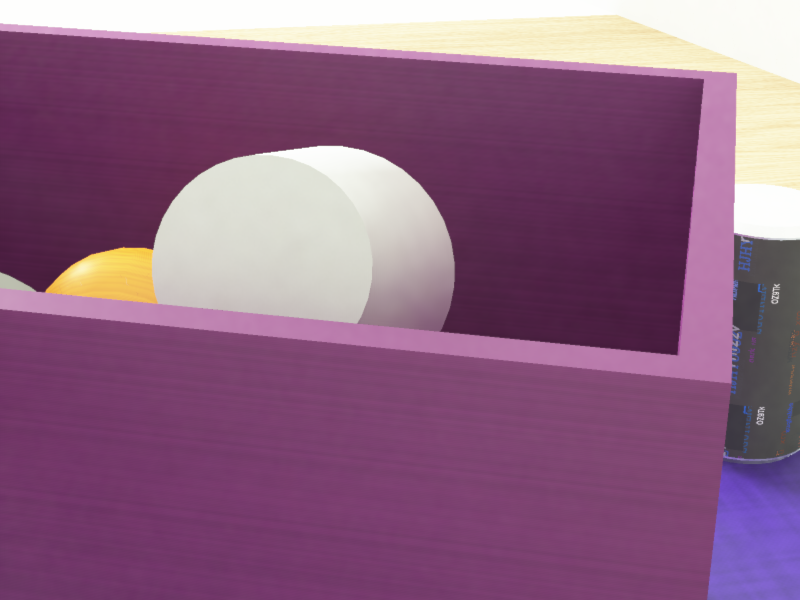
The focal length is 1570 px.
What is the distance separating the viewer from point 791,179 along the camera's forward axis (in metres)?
3.818

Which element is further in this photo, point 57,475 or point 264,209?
point 264,209

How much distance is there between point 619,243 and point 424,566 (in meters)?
0.250

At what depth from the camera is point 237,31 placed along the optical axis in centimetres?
507.9

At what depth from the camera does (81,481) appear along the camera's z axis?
1.254 ft

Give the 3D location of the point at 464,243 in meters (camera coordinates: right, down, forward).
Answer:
(0.025, -0.022, 0.607)

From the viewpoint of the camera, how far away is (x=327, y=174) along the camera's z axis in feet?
1.381

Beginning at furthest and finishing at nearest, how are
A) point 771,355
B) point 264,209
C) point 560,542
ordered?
point 771,355 > point 264,209 > point 560,542

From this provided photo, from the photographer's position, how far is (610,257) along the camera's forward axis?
0.598 metres

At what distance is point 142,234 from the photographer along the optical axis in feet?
2.079

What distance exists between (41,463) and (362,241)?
10.1 cm

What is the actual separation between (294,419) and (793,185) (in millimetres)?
3562

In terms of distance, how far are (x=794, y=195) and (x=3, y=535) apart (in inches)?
18.34

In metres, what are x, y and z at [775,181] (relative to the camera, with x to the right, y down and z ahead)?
(0.910, -0.287, 3.802)

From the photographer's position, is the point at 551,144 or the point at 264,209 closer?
the point at 264,209

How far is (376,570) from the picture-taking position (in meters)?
0.375

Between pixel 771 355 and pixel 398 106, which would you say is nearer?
pixel 398 106

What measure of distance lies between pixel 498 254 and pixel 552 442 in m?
0.259

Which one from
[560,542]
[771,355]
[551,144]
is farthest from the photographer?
[771,355]

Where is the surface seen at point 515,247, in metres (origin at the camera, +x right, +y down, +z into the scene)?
(0.044, -0.020, 0.604)

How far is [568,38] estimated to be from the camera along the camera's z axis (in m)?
5.069

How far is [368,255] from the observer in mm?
417
